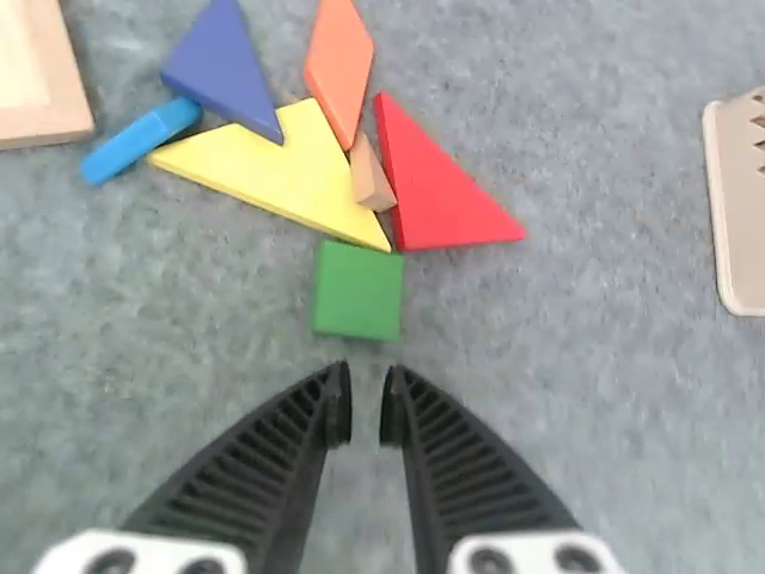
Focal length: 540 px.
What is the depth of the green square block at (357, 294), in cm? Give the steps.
Physical span ≈ 3.5 cm
Opposite edges: (353, 337), (362, 249)
Apparent span = sqrt((362 - 353)^2 + (337 - 249)^2) = 88 px
Depth = focal length * physical span / apparent span = 540 * 3.5 / 88 = 21.5 cm
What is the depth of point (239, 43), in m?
0.199
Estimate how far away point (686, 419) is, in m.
0.300
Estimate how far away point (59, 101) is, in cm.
17.5
